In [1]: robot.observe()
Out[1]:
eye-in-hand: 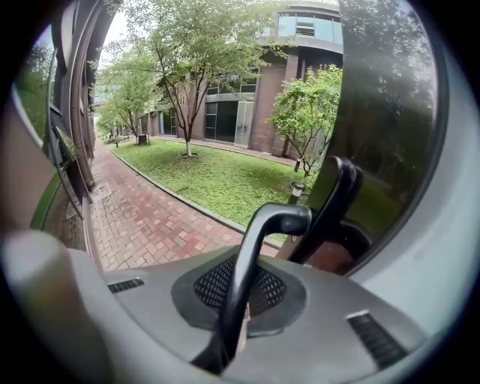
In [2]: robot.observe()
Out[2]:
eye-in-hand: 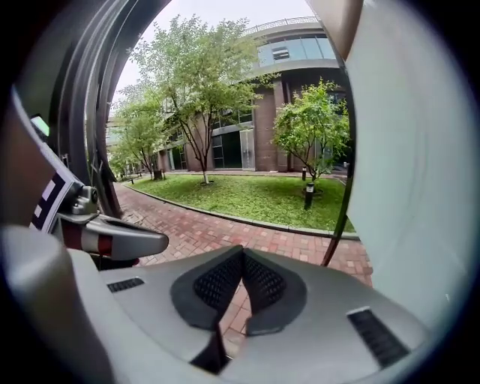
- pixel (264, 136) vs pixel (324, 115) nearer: Pixel (324, 115)
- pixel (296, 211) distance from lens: 2.0 meters
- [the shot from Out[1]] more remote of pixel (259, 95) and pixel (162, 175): Pixel (259, 95)
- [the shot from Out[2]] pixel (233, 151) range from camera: 7.4 meters
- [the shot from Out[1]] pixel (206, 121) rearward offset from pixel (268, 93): 2.3 meters
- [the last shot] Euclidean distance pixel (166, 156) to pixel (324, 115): 9.8 meters
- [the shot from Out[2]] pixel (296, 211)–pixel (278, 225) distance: 0.6 meters
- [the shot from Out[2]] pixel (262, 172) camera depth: 6.4 meters
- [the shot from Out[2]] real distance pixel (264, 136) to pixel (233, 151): 2.4 meters
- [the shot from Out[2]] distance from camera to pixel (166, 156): 7.8 meters
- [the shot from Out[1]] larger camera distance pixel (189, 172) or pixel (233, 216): Pixel (189, 172)
